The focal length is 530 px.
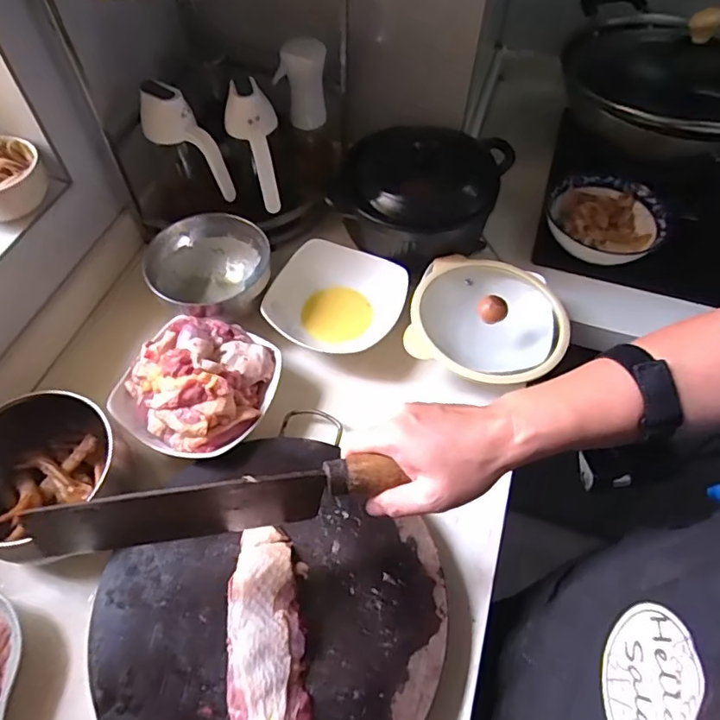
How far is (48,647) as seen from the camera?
0.50m

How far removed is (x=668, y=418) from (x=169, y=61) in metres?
0.69

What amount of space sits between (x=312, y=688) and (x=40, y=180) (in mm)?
628

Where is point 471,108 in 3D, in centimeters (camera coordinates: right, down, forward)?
(23.7, -53.5, 112.7)

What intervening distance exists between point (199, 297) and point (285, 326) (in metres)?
0.15

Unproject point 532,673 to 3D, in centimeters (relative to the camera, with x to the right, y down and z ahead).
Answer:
(12.5, 22.8, 38.6)

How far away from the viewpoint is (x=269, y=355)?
620 mm

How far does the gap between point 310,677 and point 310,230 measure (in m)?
0.57

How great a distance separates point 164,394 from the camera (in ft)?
1.84

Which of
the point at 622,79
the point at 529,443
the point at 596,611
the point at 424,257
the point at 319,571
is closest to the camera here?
the point at 596,611

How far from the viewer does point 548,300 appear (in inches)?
26.41

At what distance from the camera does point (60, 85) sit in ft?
1.93

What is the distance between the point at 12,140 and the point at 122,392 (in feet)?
1.03

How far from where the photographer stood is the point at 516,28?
1.05 metres

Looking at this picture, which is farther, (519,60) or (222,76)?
(519,60)

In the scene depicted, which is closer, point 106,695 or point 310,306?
point 106,695

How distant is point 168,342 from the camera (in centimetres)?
60.9

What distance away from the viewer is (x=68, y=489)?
0.55m

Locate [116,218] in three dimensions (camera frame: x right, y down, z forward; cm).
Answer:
(-32.8, -19.0, 71.3)

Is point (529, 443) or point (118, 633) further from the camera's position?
point (118, 633)

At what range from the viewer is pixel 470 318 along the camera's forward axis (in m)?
0.67

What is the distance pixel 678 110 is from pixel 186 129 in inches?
28.00

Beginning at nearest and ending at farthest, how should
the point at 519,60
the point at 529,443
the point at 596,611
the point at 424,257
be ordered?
the point at 596,611
the point at 529,443
the point at 424,257
the point at 519,60
